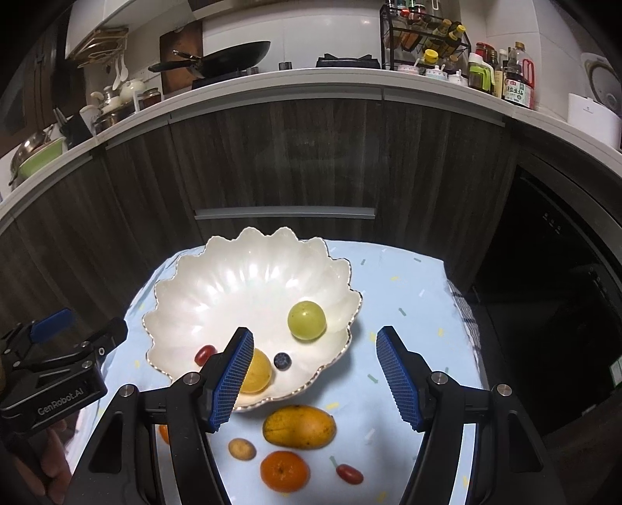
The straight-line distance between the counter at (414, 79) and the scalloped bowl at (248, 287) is fifty-six centimetres.
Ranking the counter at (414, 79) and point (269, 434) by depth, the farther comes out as the counter at (414, 79).
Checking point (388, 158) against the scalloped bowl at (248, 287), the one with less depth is the scalloped bowl at (248, 287).
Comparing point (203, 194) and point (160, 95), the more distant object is point (160, 95).
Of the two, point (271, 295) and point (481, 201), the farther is point (481, 201).
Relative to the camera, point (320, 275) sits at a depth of thirty-five centimetres.
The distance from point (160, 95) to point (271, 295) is one hundred twenty-five centimetres.
